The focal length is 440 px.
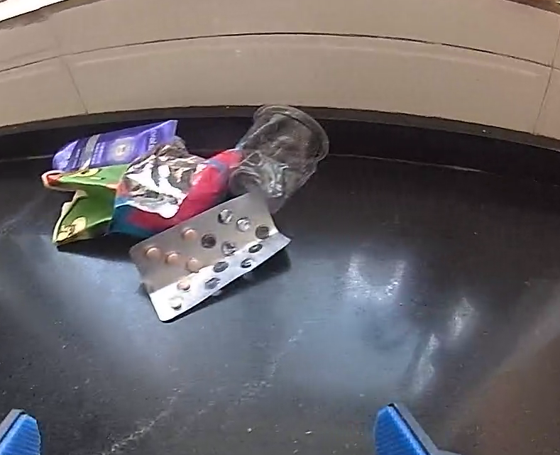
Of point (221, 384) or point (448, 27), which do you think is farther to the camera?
point (448, 27)

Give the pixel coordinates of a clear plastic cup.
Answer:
(280, 157)

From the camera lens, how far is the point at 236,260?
323 mm

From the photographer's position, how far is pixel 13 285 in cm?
32.6

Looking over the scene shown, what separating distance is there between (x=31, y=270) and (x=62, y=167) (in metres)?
0.114

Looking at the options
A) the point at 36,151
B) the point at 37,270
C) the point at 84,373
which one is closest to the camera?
the point at 84,373

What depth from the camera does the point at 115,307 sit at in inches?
12.01

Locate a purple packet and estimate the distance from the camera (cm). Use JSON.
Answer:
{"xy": [115, 143], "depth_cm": 38.1}

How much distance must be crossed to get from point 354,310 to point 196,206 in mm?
137

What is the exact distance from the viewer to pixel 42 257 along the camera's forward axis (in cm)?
34.5

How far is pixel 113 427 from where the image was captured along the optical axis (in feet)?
0.796

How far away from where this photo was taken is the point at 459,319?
0.934 feet

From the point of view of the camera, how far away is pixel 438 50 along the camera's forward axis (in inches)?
12.80

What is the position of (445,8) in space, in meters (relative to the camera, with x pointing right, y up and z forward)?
(0.134, 0.174, 0.296)

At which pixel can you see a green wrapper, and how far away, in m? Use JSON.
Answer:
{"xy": [81, 204], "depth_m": 0.357}

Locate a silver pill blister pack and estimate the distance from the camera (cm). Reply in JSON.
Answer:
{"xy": [209, 258], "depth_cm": 32.3}

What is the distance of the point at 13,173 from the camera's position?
1.430 feet

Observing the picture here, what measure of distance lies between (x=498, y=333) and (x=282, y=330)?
0.155m

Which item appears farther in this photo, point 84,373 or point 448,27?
point 448,27

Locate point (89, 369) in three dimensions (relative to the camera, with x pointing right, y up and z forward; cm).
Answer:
(-13.2, -9.7, 27.1)

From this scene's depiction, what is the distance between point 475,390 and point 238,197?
219 millimetres
